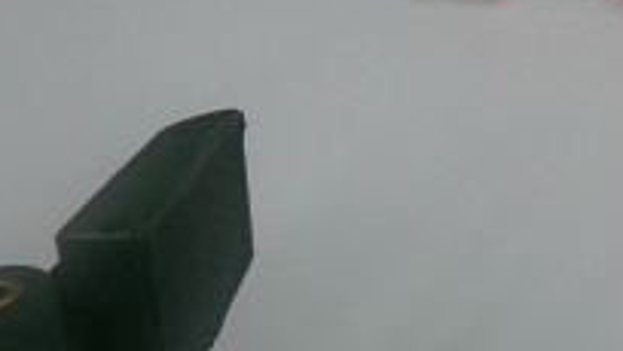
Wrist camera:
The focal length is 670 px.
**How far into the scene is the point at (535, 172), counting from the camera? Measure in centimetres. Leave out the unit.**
24.1

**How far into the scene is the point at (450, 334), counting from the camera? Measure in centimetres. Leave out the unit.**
20.3

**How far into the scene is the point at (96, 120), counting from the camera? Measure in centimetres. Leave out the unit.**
26.5

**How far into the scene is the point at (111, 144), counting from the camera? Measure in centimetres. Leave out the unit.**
25.7

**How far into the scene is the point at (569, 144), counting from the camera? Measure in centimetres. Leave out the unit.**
24.8

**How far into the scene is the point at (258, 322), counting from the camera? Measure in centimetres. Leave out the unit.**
21.0

